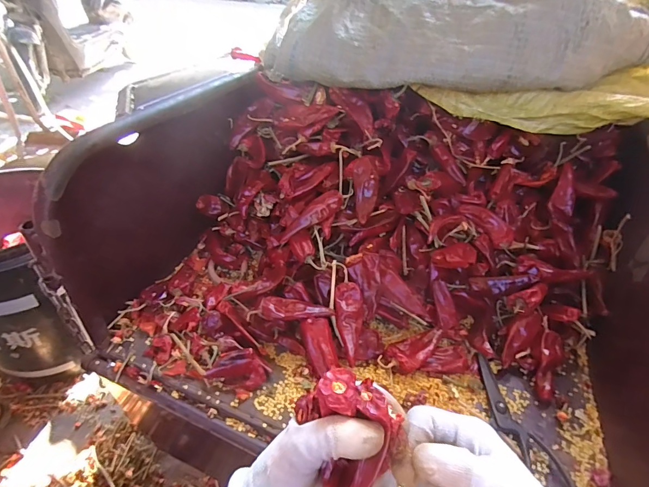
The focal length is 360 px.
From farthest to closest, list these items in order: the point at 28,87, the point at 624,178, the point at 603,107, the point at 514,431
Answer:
the point at 28,87 → the point at 624,178 → the point at 603,107 → the point at 514,431

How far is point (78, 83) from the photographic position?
7.012 feet

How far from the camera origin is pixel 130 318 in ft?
1.44

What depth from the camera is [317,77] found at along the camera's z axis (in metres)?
0.46

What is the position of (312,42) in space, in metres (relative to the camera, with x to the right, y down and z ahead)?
(-0.015, -0.247, 0.447)

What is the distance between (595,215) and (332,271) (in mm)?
346

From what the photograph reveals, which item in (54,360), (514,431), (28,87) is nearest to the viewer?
(514,431)

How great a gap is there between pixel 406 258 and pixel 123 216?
0.36 m

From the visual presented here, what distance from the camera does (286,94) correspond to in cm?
51.7

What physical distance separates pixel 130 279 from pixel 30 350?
1.316 feet

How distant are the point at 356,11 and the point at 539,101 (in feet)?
0.82

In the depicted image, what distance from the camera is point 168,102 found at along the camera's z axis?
1.321 ft

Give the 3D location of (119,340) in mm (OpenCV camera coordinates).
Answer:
(-235, 111, 416)

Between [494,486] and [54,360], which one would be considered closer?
[494,486]

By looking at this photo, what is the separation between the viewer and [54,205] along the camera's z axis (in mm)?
309

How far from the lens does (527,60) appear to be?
40.5 centimetres

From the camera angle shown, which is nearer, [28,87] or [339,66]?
[339,66]

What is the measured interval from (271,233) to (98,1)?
8.396 ft

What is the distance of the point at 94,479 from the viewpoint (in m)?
0.67

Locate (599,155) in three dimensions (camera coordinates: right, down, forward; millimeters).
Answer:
(375, -119, 496)

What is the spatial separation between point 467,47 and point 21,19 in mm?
2244

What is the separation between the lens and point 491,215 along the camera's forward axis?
18.53 inches

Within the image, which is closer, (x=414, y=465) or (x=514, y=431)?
(x=414, y=465)
